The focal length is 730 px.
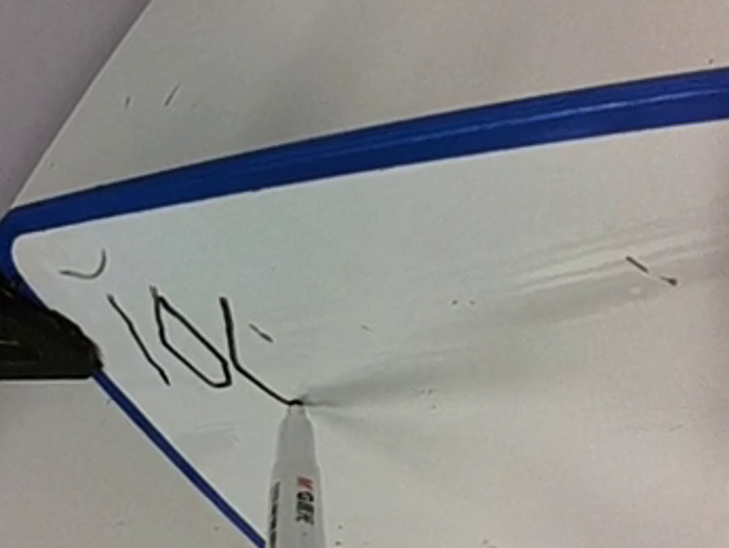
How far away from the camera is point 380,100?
46.7 centimetres

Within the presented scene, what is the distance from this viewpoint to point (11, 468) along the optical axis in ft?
1.50

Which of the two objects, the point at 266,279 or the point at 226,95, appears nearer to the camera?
the point at 266,279

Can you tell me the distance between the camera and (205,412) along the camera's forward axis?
196 mm

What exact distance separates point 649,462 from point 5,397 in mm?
490

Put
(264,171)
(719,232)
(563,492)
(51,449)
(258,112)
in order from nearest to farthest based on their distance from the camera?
1. (719,232)
2. (264,171)
3. (563,492)
4. (51,449)
5. (258,112)

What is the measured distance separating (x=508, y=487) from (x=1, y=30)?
66.6 cm

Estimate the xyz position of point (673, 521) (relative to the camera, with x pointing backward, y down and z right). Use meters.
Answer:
(-0.169, 0.063, 0.080)

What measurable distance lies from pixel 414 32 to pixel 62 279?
0.38m

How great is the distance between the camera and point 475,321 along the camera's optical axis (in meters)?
0.14

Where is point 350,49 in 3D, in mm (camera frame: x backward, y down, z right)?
(-513, -164, -9)

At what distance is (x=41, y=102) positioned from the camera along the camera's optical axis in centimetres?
67.8

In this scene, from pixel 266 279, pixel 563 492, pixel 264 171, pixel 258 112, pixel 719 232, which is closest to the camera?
pixel 719 232

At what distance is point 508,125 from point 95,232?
0.10m

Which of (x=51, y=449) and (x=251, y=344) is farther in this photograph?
(x=51, y=449)

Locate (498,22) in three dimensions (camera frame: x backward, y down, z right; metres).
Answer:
(-0.454, -0.165, 0.090)

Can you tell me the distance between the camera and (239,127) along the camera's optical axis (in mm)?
526

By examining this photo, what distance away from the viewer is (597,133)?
0.326ft

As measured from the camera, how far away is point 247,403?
0.18 metres

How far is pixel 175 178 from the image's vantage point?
0.441ft

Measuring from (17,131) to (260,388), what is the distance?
610mm

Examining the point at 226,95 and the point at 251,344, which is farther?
the point at 226,95

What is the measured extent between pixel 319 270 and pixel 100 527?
1.078 feet
